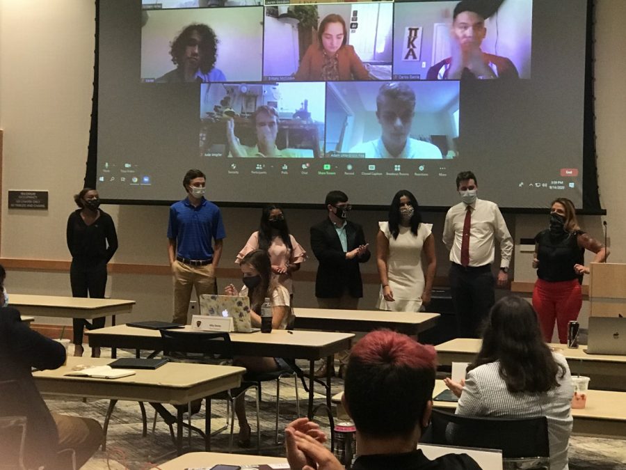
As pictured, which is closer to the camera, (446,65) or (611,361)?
(611,361)

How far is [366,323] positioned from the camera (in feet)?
18.2

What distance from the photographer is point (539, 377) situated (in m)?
2.82

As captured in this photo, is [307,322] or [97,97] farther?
[97,97]

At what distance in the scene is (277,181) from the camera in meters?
8.10

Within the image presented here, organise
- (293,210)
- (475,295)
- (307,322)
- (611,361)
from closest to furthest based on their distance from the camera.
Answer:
1. (611,361)
2. (307,322)
3. (475,295)
4. (293,210)

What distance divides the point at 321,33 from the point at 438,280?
2.62 meters

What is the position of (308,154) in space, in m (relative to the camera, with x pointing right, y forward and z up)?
(-0.04, 8.06, 0.78)

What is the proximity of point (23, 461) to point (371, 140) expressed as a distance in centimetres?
536

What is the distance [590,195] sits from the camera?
7.33m

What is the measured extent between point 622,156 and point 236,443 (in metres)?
4.51

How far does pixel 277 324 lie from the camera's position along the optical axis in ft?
16.7

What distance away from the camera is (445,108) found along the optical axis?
7727 mm

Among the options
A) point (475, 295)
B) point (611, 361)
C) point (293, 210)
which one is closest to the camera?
point (611, 361)

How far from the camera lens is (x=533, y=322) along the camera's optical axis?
2936 mm

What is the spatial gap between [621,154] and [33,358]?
233 inches

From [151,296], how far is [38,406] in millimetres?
5883

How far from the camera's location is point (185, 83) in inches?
331

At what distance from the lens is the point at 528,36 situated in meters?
7.50

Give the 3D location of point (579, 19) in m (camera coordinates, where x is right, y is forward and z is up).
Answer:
(2.33, 7.35, 1.89)

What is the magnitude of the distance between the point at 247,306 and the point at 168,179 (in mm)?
3877

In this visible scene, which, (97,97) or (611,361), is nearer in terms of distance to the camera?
(611,361)

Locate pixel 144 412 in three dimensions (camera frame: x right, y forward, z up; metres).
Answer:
(-1.07, 5.29, -1.12)
